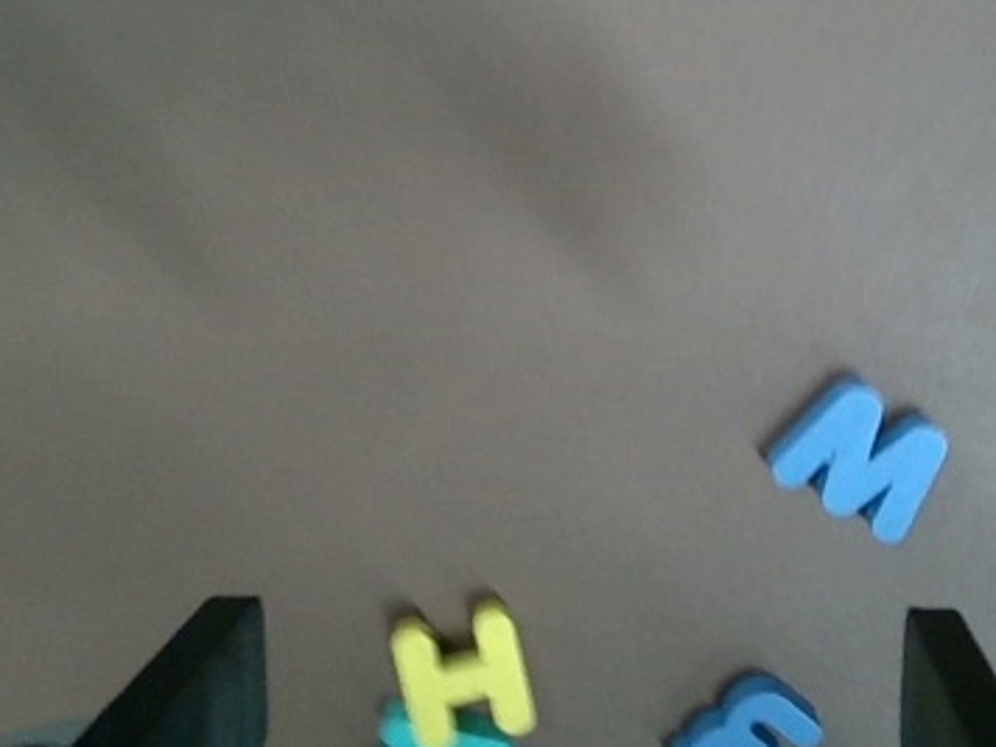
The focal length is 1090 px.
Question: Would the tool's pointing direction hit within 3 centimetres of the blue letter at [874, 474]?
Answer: no

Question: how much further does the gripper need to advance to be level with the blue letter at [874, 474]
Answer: The approach-axis offset between the TCP and the blue letter at [874, 474] is 9.8 centimetres.

